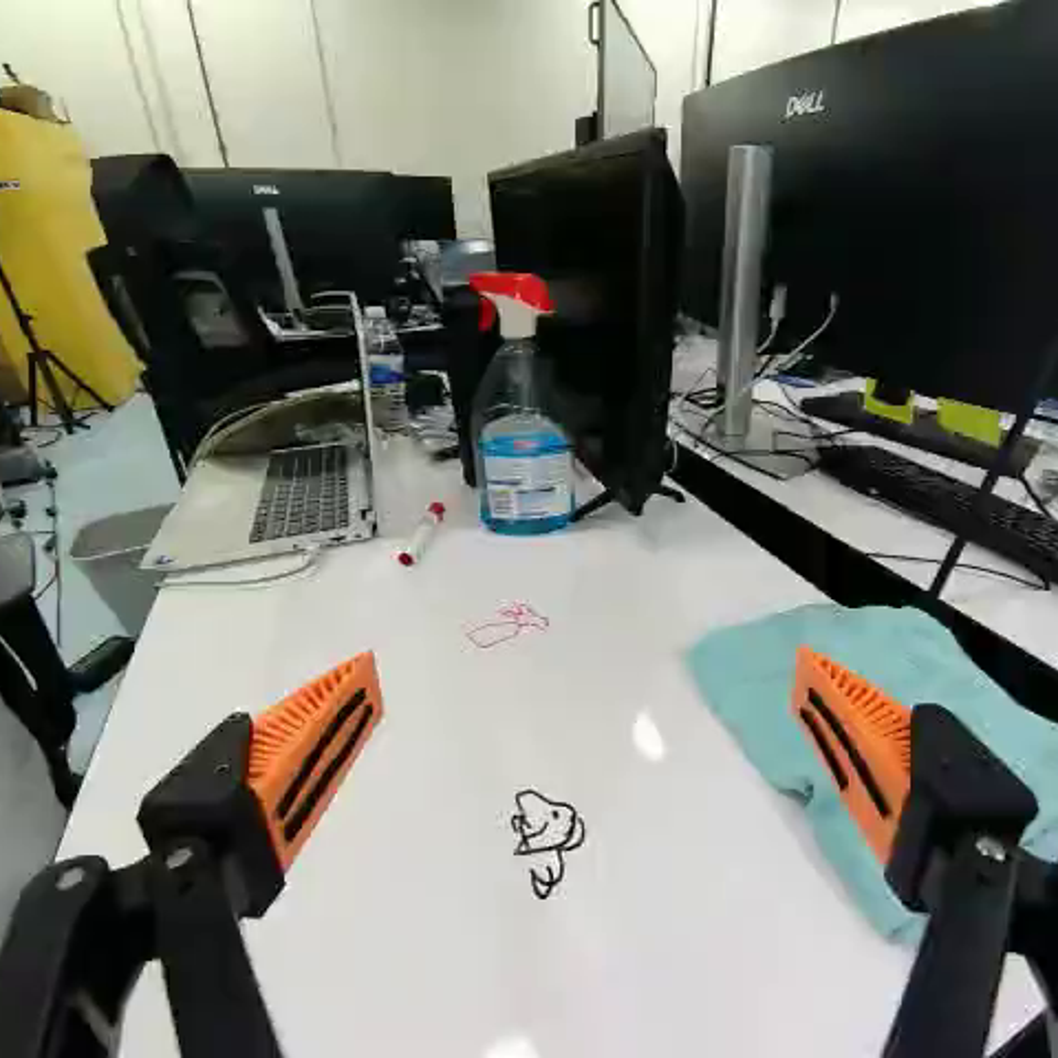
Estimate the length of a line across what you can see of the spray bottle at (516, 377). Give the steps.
Actual size ≈ 26.5 cm
Edges: (506, 273), (531, 534)
Size in pixels = √((531 - 506)² + (534 - 273)²) = 262 px
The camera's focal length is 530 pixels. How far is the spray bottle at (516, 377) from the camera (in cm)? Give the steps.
Distance from the camera = focal length × actual size / size in pixels = 530 × 26.5 / 262 = 53.6 cm
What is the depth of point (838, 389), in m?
1.11
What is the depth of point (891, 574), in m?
0.54
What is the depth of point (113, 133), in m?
3.31
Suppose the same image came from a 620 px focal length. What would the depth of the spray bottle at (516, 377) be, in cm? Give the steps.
Distance from the camera = focal length × actual size / size in pixels = 620 × 26.5 / 262 = 62.7 cm
